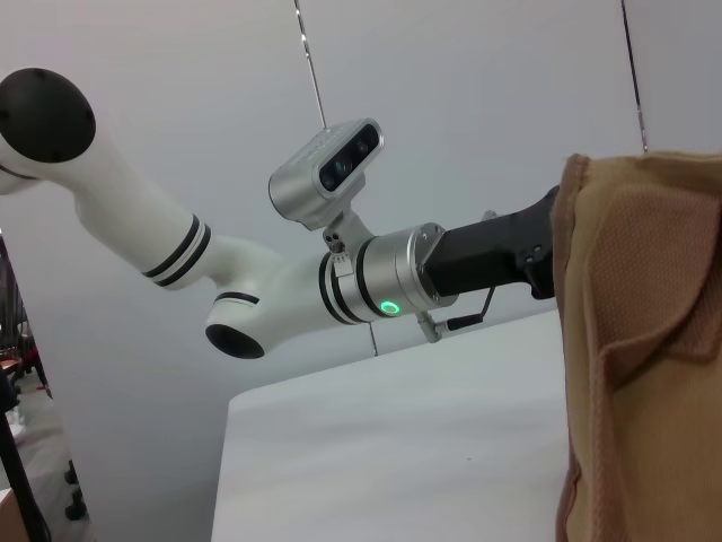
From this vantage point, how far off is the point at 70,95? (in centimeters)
47.0

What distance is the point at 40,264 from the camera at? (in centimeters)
80.8

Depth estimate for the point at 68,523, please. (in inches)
78.8

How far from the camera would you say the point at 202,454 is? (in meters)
0.863

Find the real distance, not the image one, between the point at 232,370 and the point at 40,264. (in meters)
0.257

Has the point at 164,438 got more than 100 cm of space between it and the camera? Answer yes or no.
no

